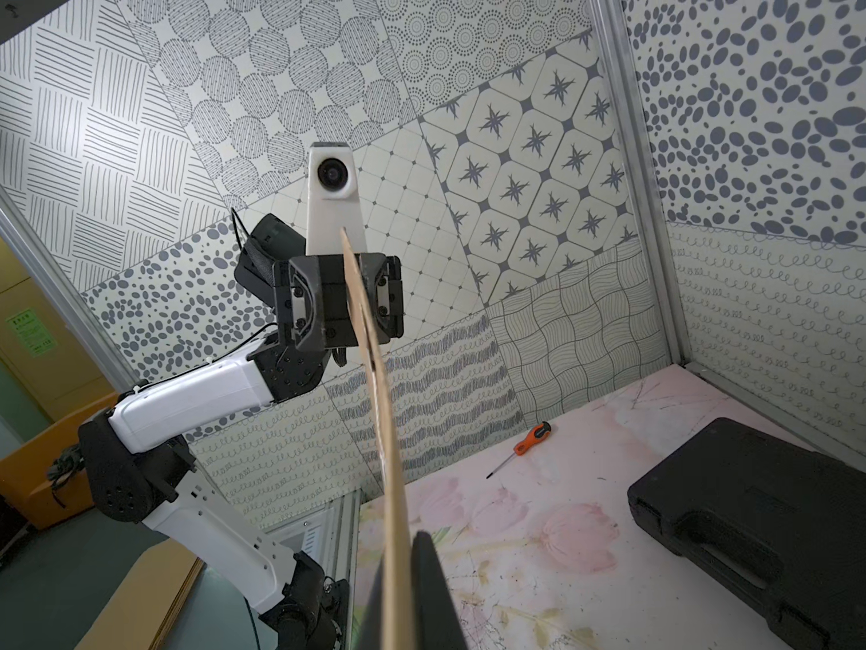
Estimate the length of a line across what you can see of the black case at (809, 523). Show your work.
Actual span ≈ 18.4 cm
Opposite edges: (747, 603), (852, 469)
Apparent span = sqrt((852 - 747)^2 + (603 - 469)^2) = 170 px
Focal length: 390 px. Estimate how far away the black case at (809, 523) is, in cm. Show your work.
Distance = focal length * actual span / apparent span = 390 * 18.4 / 170 = 42.2 cm
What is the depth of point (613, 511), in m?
0.570
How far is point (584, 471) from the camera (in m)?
0.652
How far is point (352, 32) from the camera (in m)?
0.593
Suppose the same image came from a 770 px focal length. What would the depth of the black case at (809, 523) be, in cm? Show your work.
Distance = focal length * actual span / apparent span = 770 * 18.4 / 170 = 83.3 cm
